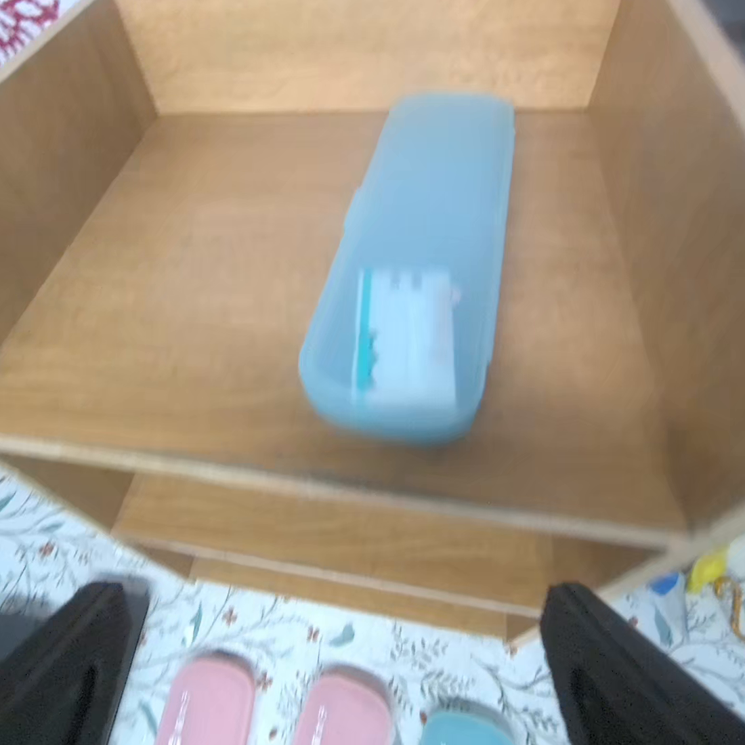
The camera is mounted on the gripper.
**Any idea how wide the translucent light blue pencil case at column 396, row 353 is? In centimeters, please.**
7.4 centimeters.

